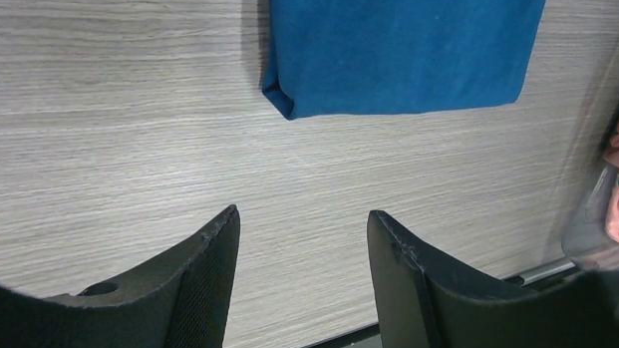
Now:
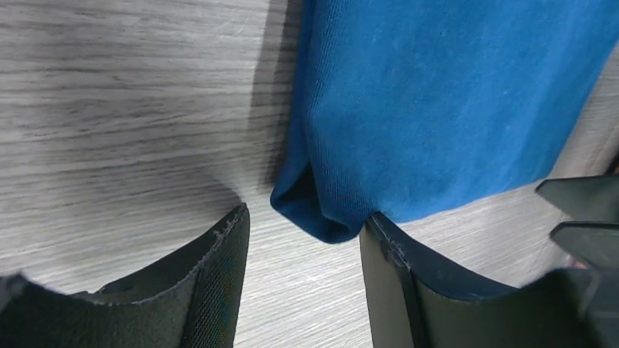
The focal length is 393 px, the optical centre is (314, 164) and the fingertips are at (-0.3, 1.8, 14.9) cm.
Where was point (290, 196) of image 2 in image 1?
[273, 87]
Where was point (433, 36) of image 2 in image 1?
out of view
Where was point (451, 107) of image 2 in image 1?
[381, 23]
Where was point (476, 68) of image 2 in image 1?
out of view
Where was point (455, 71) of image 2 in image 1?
out of view
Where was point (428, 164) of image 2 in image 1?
[374, 67]
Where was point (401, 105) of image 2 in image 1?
[344, 21]
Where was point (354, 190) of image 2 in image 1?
[304, 77]
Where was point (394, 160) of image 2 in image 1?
[342, 60]
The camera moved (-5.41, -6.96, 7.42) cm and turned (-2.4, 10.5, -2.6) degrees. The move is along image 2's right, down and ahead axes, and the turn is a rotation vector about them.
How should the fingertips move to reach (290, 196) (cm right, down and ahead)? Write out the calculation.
Match in image 1: (273, 87)
Lens distortion: small
Corrected for the turn = (273, 87) rotated by (2.4, -10.5, 2.6) degrees = (201, 63)
Disparity in y = 63 - 196 = -133 px
Pixels from centre = 63 - 164 = -101 px
Depth = (focal length × move down - pixels from centre × move ahead) / disparity = (393 × (-6.96) - (-101) × 7.42) / (-133) = (-2735.28 - (-749.42)) / (-133) = -1985.86 / (-133) = 14.9 cm
Right of the camera = (x - centre x) × depth / focal length = (290 - 314) × 14.9 / 393 = -0.9 cm
Down from the camera = (y - centre y) × depth / focal length = (196 - 164) × 14.9 / 393 = 1.2 cm
Offset = (right, down, depth) - fingertips = (-0.9, 1.2, 14.9) - (-0.3, 1.8, 14.9) = (-0.6, -0.6, 0.0) cm
Between the fingers? maybe
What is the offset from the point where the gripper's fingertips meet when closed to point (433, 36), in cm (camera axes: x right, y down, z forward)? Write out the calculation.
Match in image 1: out of view, so can't triangulate
Estimated depth ≈ 15.2 cm
Right of the camera = (x - centre x) × depth / focal length = (433 - 314) × 15.2 / 393 = 4.6 cm
Down from the camera = (y - centre y) × depth / focal length = (36 - 164) × 15.2 / 393 = -5.0 cm
Offset = (right, down, depth) - fingertips = (4.6, -5.0, 15.2) - (-0.3, 1.8, 14.9) = (4.9, -6.8, 0.3) cm
Between the fingers? no
